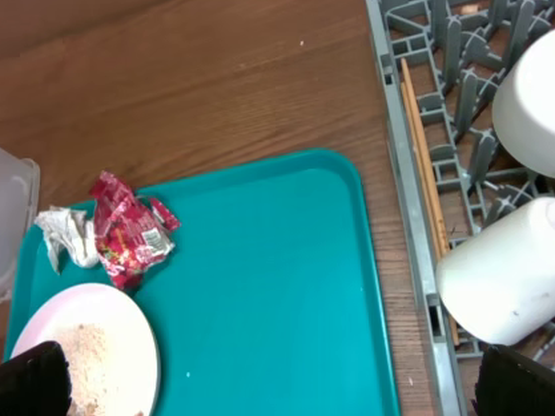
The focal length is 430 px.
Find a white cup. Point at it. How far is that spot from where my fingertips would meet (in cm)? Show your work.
Where the fingertips would meet: pixel (270, 368), depth ≈ 9.5 cm
White cup: pixel (522, 270), depth ≈ 25.0 cm
Forward = object depth - fingertip depth = 25.0 - 9.5 = 15.5 cm
Right of the fingertips ≈ 14.6 cm
Down from the fingertips ≈ 0.1 cm
Straight-line distance = sqrt(forward^2 + right^2 + down^2) = sqrt(15.5^2 + 14.6^2 + 0.1^2) = 21.3 cm
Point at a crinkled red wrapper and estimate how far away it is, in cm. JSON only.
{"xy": [135, 225], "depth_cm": 46.9}
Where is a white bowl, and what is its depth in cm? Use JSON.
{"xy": [91, 303], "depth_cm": 45.7}
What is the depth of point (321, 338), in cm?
37.8
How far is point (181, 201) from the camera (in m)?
0.478
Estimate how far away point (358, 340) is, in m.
0.367
